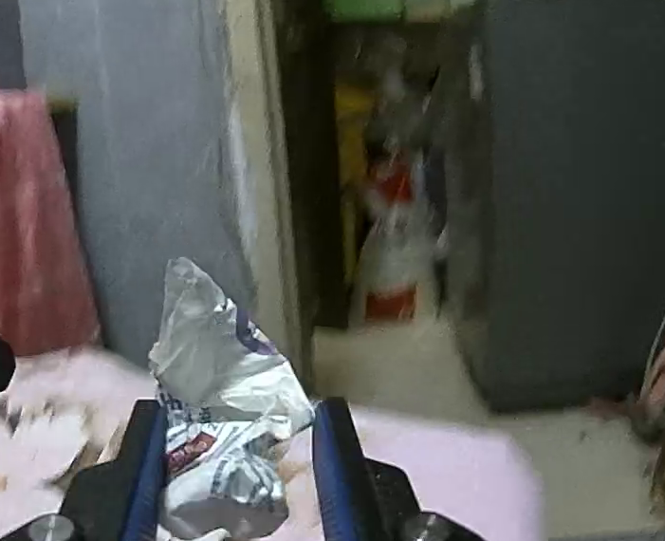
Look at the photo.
When point x=269, y=103 and point x=80, y=512 are compared by distance to the camera, the closer is point x=80, y=512.
Of point x=154, y=448 and point x=537, y=464, the more distant from the viewpoint is point x=537, y=464.
Comparing how far point x=42, y=309 and point x=563, y=266 are from the camera, the nearer is point x=42, y=309.
The distance between the lens and point x=400, y=489 is 9 centimeters.
